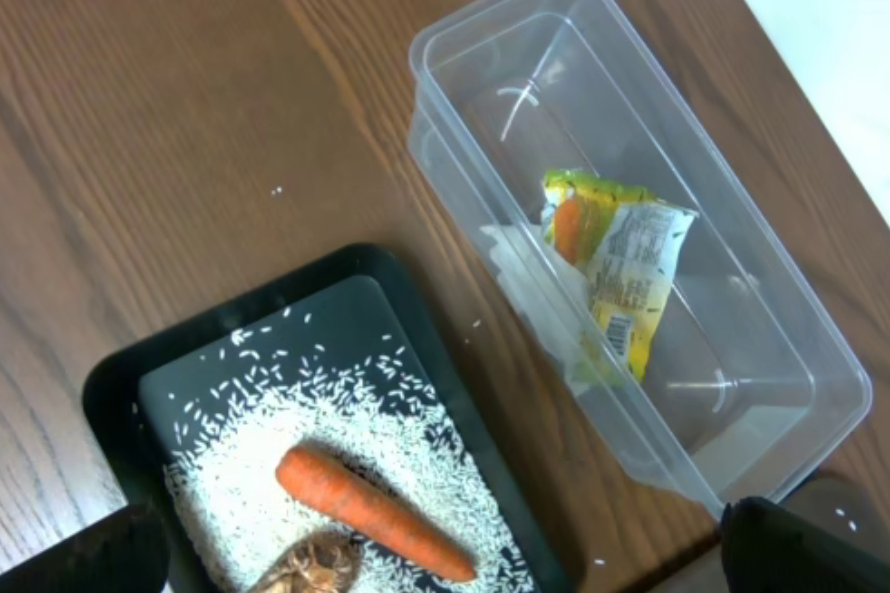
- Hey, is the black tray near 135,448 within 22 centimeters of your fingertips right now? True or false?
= False
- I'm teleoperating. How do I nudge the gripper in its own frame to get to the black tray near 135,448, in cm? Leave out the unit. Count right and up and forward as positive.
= [-17.7, -13.9, 19.7]
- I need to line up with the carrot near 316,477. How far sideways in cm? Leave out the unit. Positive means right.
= -7.3
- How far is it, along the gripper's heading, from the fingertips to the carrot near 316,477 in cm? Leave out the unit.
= 18.8
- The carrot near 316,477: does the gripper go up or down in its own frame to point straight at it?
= down
